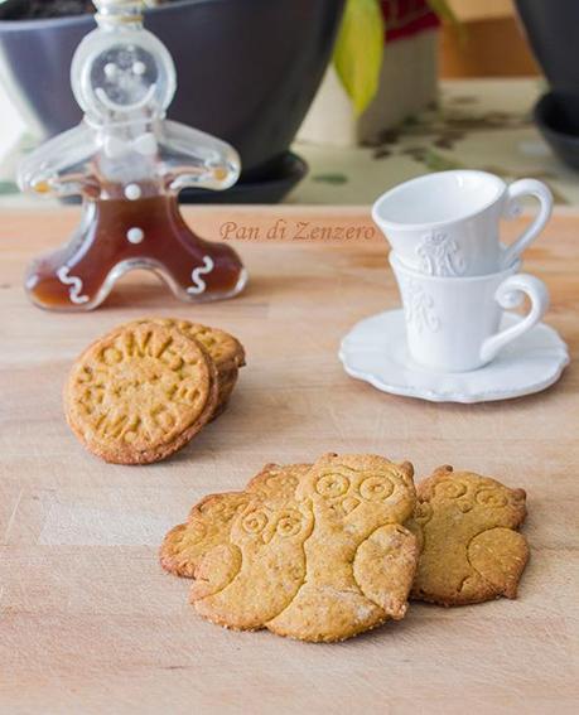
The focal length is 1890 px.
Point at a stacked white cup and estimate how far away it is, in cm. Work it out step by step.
Location: (461, 264)
Endpoints: (456, 170), (468, 370)
Size in the image = sqrt((468 - 456)^2 + (370 - 170)^2) = 200 px
True size ≈ 10.0 cm
Distance = focal length * true size / size in the image = 1890 * 10.0 / 200 = 94.5 cm
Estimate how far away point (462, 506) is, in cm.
83.8
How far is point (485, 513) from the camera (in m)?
0.835
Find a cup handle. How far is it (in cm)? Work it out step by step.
Location: (514, 300)
Endpoints: (487, 361), (535, 278)
Size in the image = sqrt((535 - 487)^2 + (361 - 278)^2) = 96 px
True size ≈ 4.8 cm
Distance = focal length * true size / size in the image = 1890 * 4.8 / 96 = 94.5 cm
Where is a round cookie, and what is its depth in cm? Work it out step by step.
Location: (140, 394)
Endpoints: (71, 428), (211, 360)
Size in the image = sqrt((211 - 71)^2 + (428 - 360)^2) = 156 px
True size ≈ 7.5 cm
Distance = focal length * true size / size in the image = 1890 * 7.5 / 156 = 90.9 cm
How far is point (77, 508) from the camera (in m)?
0.869
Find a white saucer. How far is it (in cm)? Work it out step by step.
Location: (478, 385)
Endpoints: (339, 357), (561, 370)
Size in the image = sqrt((561 - 339)^2 + (370 - 357)^2) = 222 px
True size ≈ 11.3 cm
Distance = focal length * true size / size in the image = 1890 * 11.3 / 222 = 96.2 cm
